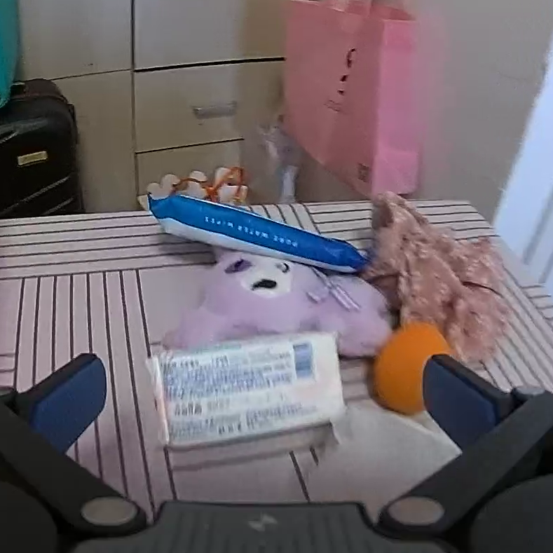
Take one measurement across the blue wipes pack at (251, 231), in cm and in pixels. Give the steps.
Actual span ~ 12.2 cm
Edge pixels: (146, 208), (367, 258)
Span in pixels = sqrt((367 - 146)**2 + (258 - 208)**2) = 227 px
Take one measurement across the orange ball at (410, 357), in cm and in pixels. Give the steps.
Actual span ~ 4.7 cm
Edge pixels: (388, 409), (426, 322)
Span in pixels = sqrt((426 - 388)**2 + (409 - 322)**2) = 95 px
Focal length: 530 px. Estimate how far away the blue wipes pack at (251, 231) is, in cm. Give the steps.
Depth = focal length * actual span / span in pixels = 530 * 12.2 / 227 = 28.5 cm
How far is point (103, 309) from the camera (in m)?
0.285
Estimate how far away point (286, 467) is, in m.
0.220
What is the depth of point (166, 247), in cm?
33.5
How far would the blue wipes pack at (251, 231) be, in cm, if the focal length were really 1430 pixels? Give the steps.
Depth = focal length * actual span / span in pixels = 1430 * 12.2 / 227 = 76.9 cm
